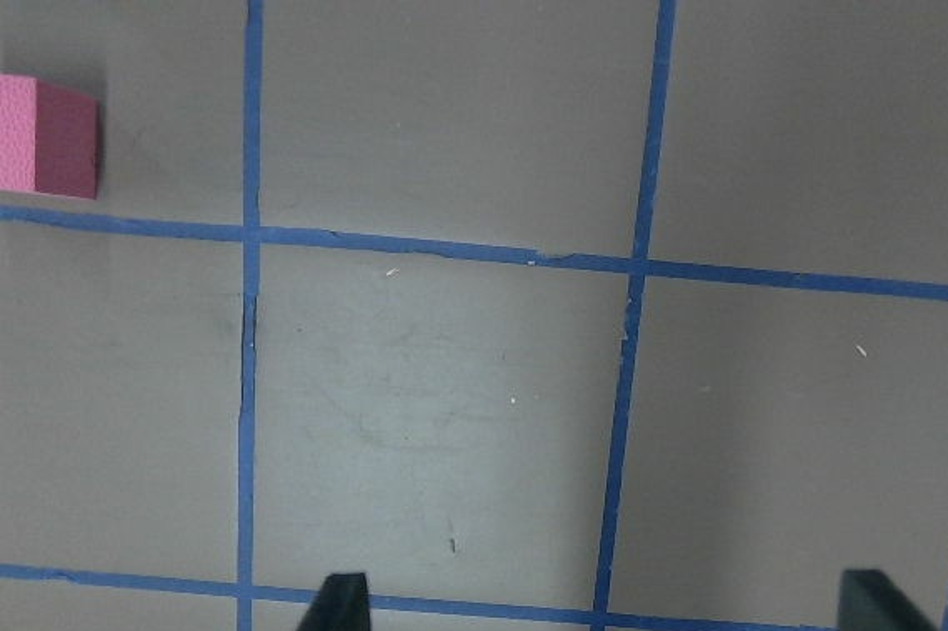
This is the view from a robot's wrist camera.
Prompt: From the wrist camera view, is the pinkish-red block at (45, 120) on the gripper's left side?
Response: Yes.

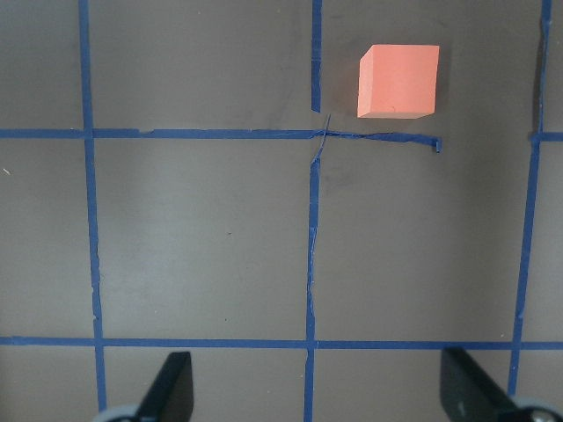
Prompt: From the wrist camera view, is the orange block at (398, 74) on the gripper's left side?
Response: No.

